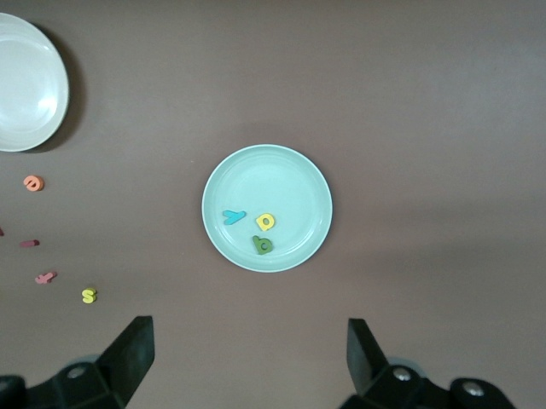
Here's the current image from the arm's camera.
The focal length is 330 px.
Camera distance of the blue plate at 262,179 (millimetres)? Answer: 514 millimetres
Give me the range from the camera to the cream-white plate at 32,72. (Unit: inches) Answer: 20.1 inches
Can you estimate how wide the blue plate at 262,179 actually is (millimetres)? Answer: 198 millimetres
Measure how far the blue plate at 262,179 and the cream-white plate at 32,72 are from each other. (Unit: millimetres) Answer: 395 millimetres
